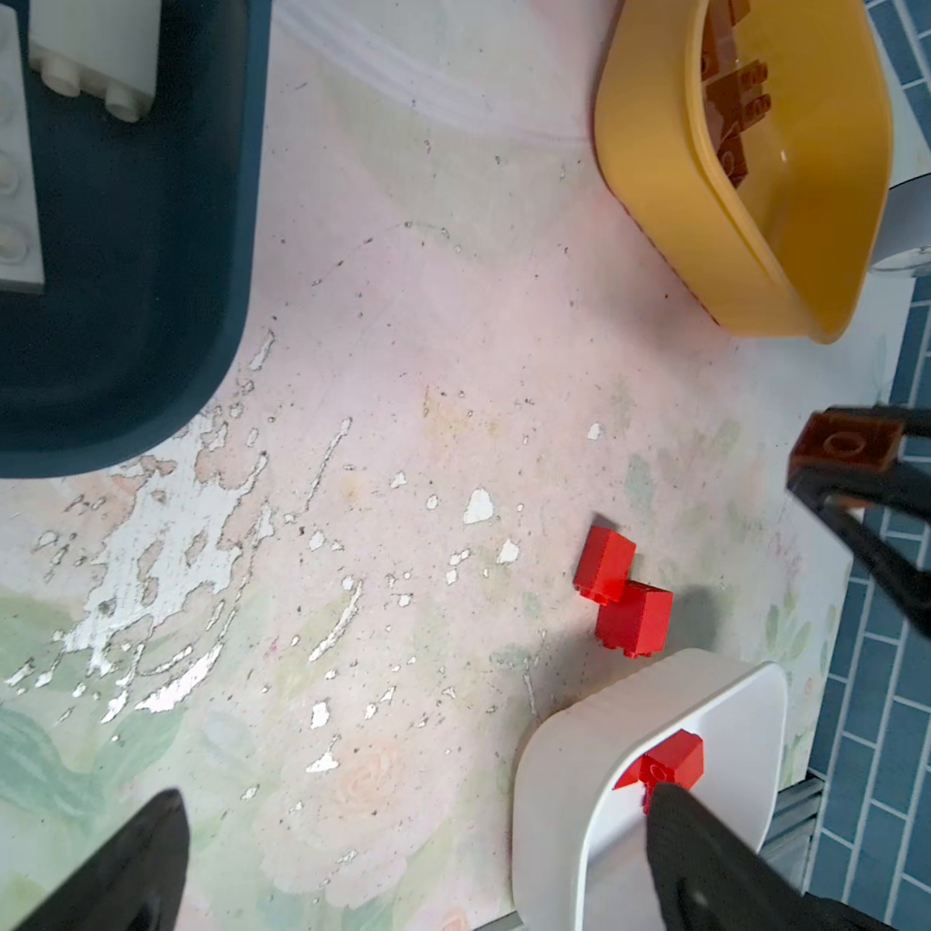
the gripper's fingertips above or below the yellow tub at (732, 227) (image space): below
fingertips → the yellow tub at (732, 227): 302 mm
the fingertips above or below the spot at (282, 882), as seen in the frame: above
